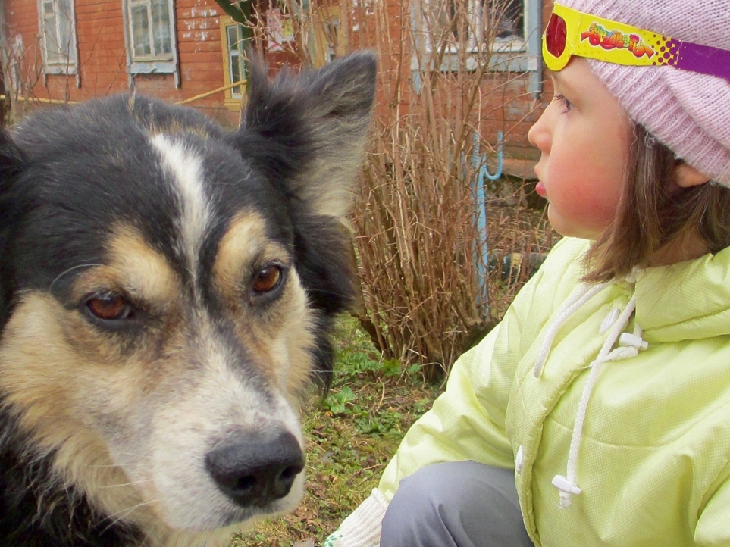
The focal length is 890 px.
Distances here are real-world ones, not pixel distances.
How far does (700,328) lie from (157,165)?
3.66ft

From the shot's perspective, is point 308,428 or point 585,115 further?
point 308,428

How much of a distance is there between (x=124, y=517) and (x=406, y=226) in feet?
9.32

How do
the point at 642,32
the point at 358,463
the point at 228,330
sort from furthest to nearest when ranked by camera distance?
the point at 358,463 > the point at 228,330 > the point at 642,32

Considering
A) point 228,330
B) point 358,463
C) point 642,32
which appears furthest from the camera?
point 358,463

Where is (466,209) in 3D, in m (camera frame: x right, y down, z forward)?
(0.53, -0.33, 4.64)

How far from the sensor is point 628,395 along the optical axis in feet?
5.29

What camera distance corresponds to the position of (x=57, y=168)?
6.15 feet

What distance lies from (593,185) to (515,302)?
0.54m

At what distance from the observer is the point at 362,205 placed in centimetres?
470

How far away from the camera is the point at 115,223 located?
1803 mm

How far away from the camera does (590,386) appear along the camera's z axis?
1.68 metres

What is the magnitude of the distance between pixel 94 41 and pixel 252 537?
559 inches

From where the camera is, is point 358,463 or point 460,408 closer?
point 460,408

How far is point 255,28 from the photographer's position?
5036mm

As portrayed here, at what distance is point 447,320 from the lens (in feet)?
15.8

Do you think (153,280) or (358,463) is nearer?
(153,280)

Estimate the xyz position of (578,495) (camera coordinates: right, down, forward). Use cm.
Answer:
(41, 43, 168)

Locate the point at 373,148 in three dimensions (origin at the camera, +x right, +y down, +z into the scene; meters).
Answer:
(0.04, -0.64, 4.62)

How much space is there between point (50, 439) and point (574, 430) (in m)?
1.10

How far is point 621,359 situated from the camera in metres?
1.71

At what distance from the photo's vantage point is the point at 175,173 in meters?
1.86

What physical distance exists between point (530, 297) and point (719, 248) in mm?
545
